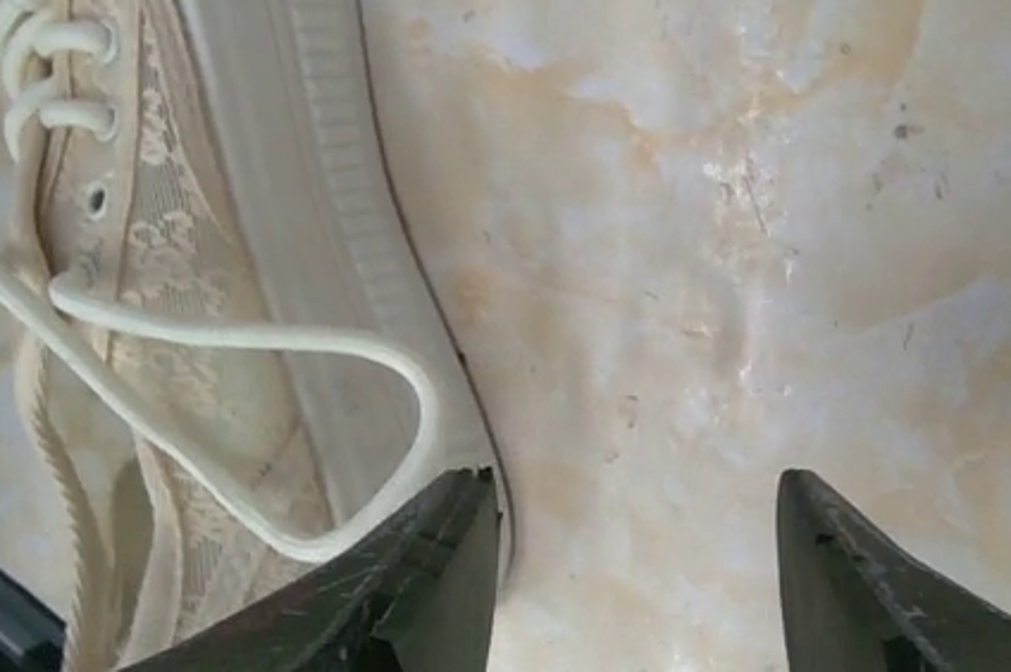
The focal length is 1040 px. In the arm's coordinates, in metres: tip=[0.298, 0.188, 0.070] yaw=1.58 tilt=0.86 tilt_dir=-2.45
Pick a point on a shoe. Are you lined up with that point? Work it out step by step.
Shoe: at (211, 318)
Spot straight below the gripper: (807, 401)
Error right in the picture ≈ -0.101 m
Error up in the picture ≈ 0.012 m
Picture right, in the arm's axes = (cos(yaw), sin(yaw)) = (cos(1.58), sin(1.58)) = (-0.009, 1.000)
Picture up, in the arm's axes = (-sin(yaw), cos(yaw)) = (-1.000, -0.009)
Move = error right × picture right + error up × picture up = -0.101 × (-0.009, 1.000) + 0.012 × (-1.000, -0.009) = (-0.011, -0.101) m
Goal = tip + move = (0.298, 0.188) + (-0.011, -0.101) = (0.287, 0.087) m
Distance to move = √((-0.011)² + (-0.101)²) = 0.102 m
Lined up (within 0.02 m)? 0.102 ≥ 0.02, so no
